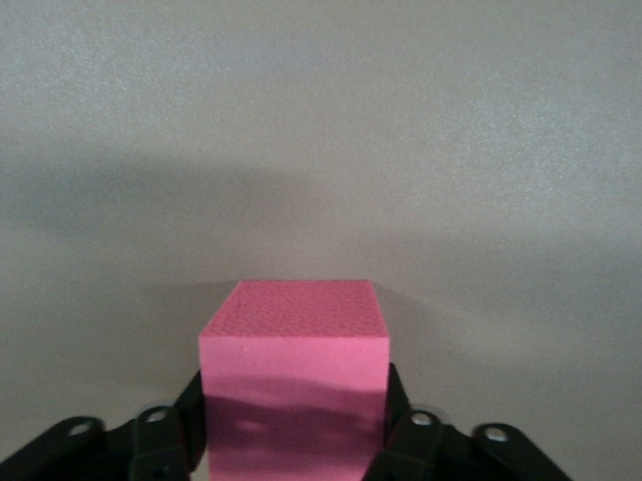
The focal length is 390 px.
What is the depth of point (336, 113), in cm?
16.0
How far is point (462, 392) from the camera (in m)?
0.181
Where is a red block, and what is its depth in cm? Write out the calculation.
Position in the image: (295, 351)
Opposite edges: (203, 380), (386, 380)
Apparent size = 386 - 203 = 183 px
Actual size: about 5.9 cm
Depth = focal length * actual size / apparent size = 390 * 5.9 / 183 = 12.6 cm
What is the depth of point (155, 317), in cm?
17.8
